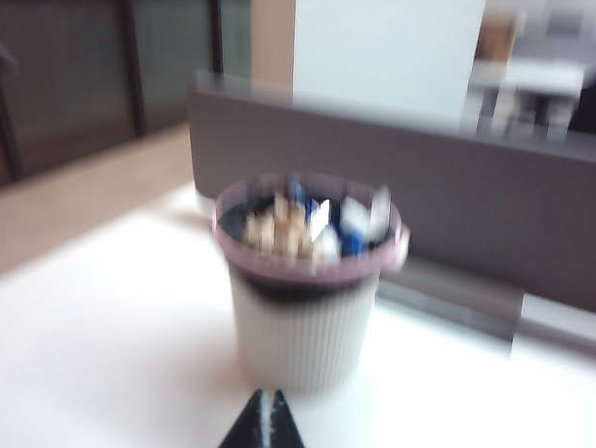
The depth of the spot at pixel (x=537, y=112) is 114 in.
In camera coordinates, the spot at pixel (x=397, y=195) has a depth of 33 in.
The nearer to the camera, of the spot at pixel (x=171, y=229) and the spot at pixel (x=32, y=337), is the spot at pixel (x=32, y=337).
